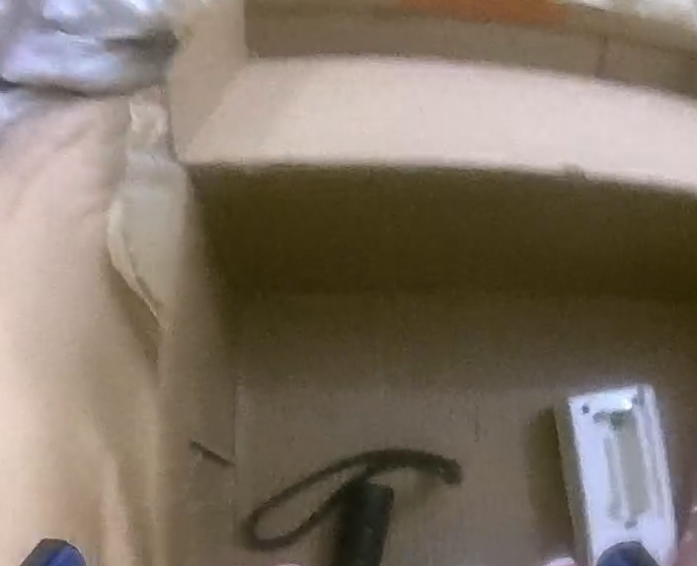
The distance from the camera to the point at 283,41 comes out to 32.5 cm.
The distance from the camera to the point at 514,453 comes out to 25.3 cm.
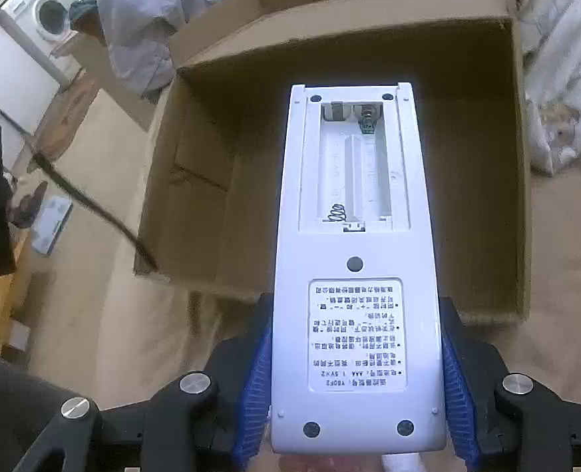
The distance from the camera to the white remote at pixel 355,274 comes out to 10.6 cm.
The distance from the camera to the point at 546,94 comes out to 29.3 cm.
